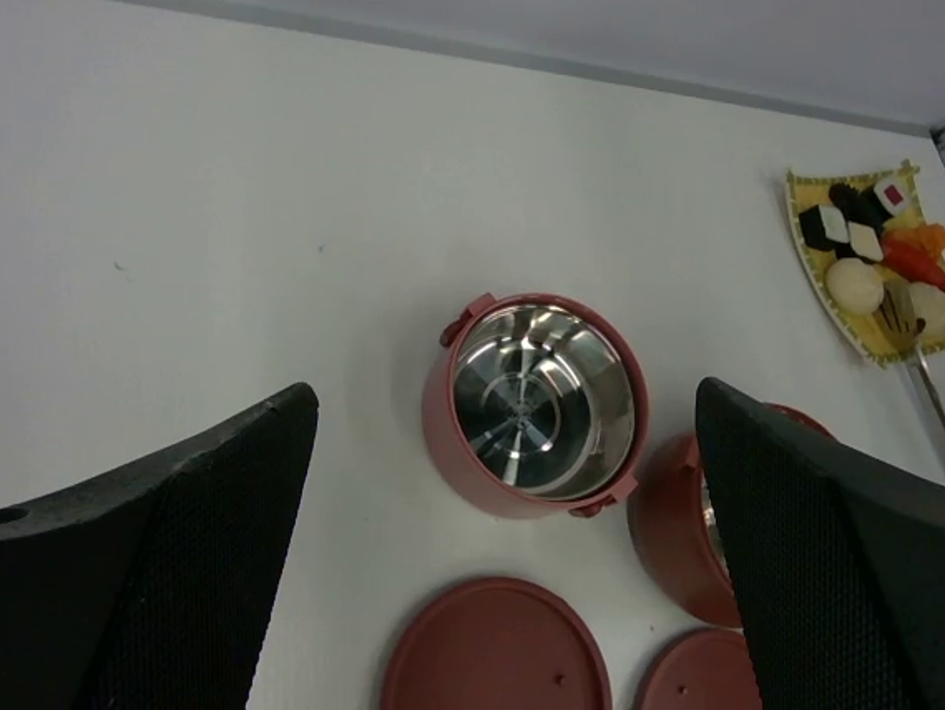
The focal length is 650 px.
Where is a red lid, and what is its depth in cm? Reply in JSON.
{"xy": [499, 644], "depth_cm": 40.8}
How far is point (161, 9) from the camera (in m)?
0.51
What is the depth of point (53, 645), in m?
0.07
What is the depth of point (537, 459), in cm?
46.4
